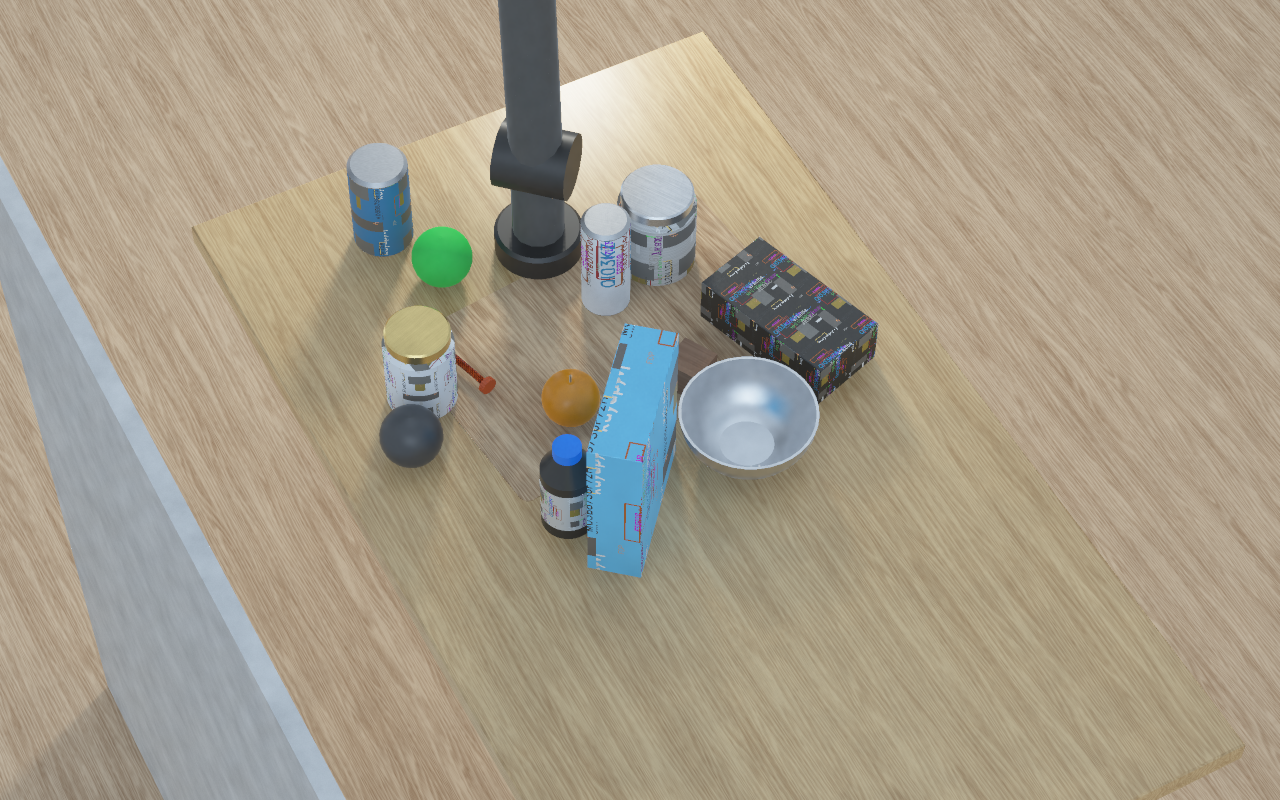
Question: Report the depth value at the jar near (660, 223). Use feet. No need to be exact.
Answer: 10 ft

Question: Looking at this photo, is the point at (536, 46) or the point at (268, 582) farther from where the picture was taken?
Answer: the point at (268, 582)

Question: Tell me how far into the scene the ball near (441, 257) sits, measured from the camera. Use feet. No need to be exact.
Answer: 10 ft

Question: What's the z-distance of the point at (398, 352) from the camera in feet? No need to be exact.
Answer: 10 ft

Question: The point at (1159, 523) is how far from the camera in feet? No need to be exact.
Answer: 13 ft

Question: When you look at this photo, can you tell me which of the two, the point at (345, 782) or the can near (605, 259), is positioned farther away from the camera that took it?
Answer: the point at (345, 782)

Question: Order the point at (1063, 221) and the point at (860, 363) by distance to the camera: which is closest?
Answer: the point at (860, 363)

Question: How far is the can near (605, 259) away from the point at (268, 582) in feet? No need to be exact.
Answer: 3 ft

